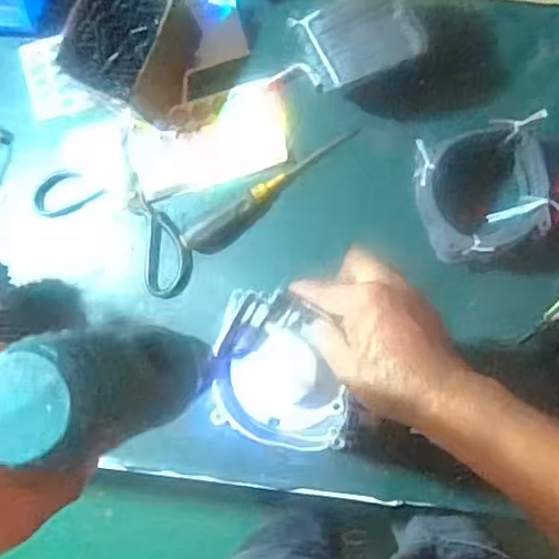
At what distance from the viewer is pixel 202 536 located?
4.806ft

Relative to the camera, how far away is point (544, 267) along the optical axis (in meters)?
0.66

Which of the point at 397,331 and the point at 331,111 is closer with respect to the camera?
the point at 397,331

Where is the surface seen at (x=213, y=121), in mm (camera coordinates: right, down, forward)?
(-76, -181, 731)

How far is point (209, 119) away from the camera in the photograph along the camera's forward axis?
0.73 m

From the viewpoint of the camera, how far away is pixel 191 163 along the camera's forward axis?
729 millimetres

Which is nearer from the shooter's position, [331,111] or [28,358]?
[28,358]

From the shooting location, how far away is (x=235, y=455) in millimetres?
686

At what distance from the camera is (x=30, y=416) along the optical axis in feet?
0.72

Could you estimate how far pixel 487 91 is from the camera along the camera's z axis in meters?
0.69

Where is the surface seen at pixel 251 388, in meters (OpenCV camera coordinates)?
(-0.023, 0.090, 0.525)

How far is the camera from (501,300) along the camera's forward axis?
0.67m

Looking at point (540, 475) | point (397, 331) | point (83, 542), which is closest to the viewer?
point (540, 475)

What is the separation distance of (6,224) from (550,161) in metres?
0.63

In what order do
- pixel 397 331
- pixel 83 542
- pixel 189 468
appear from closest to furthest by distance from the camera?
pixel 397 331 < pixel 189 468 < pixel 83 542

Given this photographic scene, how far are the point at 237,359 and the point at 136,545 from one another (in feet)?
3.73

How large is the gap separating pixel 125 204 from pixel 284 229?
186mm

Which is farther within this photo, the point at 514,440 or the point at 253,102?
the point at 253,102

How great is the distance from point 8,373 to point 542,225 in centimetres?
51.0

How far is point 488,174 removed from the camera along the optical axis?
67.8 cm

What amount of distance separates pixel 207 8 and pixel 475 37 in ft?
1.01

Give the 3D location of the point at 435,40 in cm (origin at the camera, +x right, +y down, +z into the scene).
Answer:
(17.0, -26.0, 69.1)

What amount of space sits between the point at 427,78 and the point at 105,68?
1.138ft
